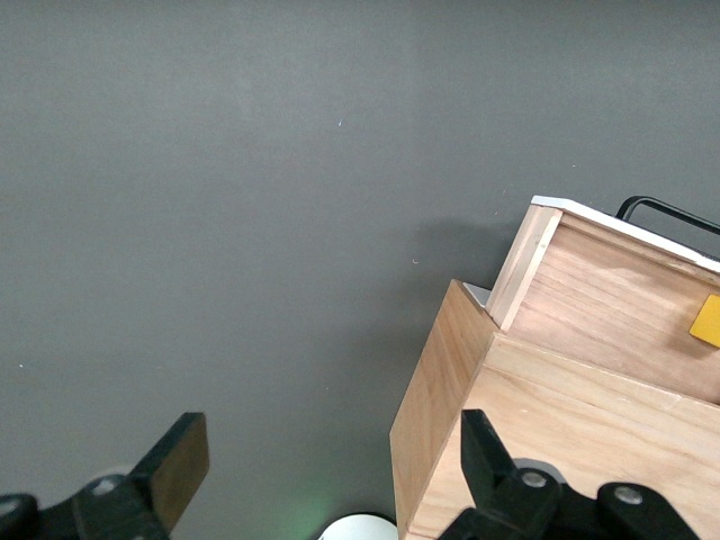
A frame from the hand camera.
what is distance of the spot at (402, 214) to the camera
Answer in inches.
22.8

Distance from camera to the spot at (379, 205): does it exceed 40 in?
nope

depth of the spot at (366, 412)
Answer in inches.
25.7

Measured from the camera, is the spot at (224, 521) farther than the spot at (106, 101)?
yep

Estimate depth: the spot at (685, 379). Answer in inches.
18.0

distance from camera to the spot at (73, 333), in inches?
24.8

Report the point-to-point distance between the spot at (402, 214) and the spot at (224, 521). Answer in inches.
22.6

